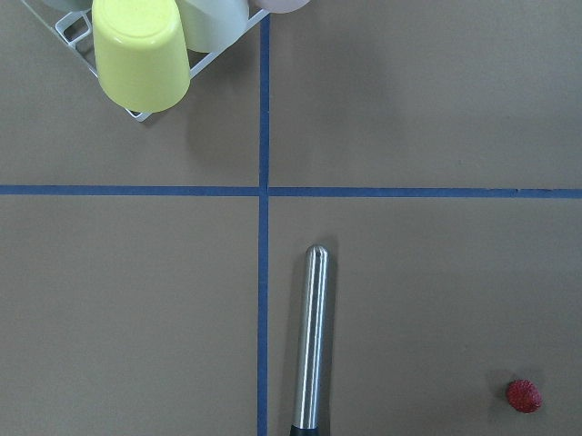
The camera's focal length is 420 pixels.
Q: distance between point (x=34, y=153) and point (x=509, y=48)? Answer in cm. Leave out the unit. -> 51.1
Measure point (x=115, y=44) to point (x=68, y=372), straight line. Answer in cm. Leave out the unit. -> 31.6
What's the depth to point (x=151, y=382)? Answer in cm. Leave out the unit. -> 41.8
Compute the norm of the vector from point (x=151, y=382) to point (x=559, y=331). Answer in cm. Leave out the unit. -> 41.6
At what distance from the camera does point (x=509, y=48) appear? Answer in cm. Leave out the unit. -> 45.1
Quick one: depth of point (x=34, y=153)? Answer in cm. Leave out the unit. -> 43.1
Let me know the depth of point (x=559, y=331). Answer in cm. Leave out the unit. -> 43.1
